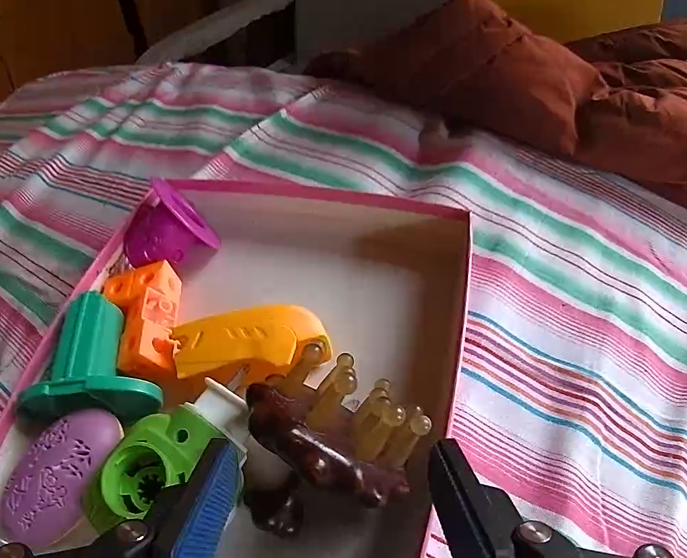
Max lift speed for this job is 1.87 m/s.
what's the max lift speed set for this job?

The max lift speed is 1.87 m/s.

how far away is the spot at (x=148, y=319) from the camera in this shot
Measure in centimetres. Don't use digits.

Eighteen centimetres

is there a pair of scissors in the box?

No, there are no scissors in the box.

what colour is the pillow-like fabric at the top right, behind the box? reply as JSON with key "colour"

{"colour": "brown"}

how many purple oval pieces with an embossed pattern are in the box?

There is one.

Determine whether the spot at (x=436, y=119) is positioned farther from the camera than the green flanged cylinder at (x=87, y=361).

Yes

